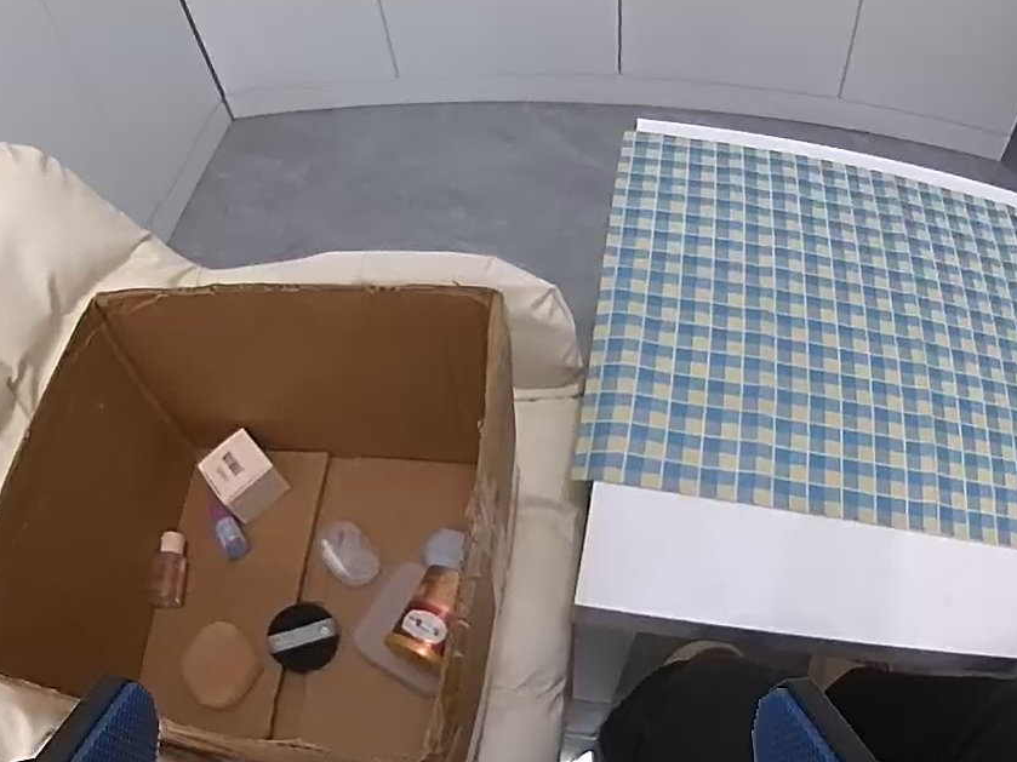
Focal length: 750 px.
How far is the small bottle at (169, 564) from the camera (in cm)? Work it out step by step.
True span ≈ 6.6 cm
Edges: (166, 607), (172, 529)
Span in pixels = √((172 - 166)² + (607 - 529)²) = 78 px
Depth = focal length · true span / span in pixels = 750 · 6.6 / 78 = 63.5 cm
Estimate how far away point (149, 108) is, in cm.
144.3
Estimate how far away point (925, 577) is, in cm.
50.4
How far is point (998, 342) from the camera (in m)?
0.58
